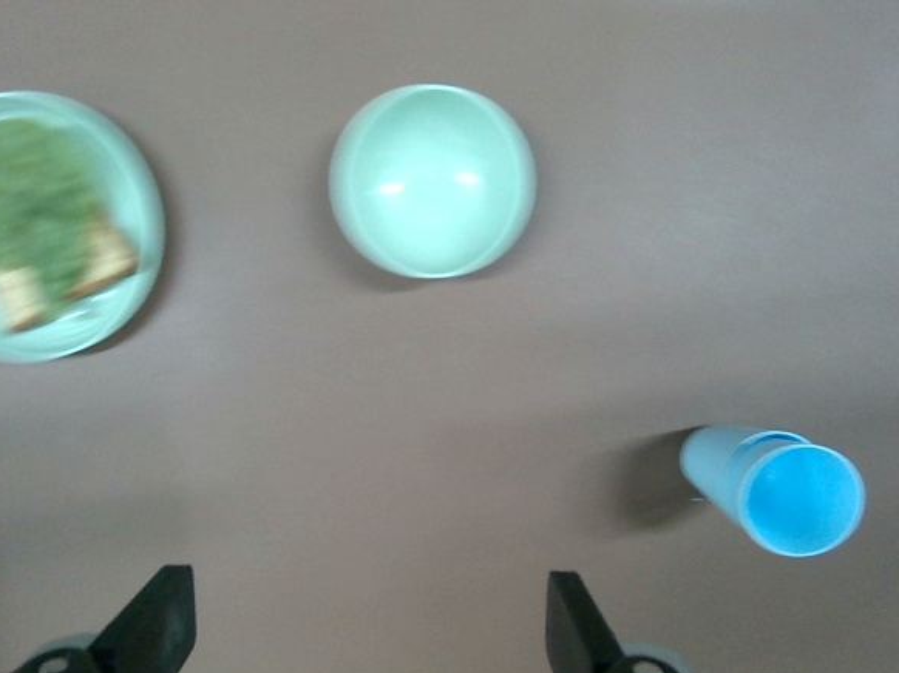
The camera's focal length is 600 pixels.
the light-blue cup near (791,490) L/R:
Right
fingertip plane to the light-blue cup near (791,490):
26.6 cm
